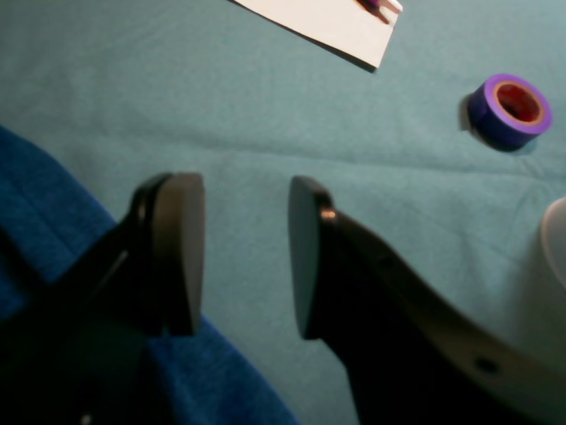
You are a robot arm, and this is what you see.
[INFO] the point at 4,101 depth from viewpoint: 17.0 cm
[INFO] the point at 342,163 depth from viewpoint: 22.0 cm
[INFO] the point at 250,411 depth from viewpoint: 14.1 cm
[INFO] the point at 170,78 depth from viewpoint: 20.7 cm
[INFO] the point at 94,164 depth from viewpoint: 17.1 cm
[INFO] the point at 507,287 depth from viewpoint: 22.0 cm
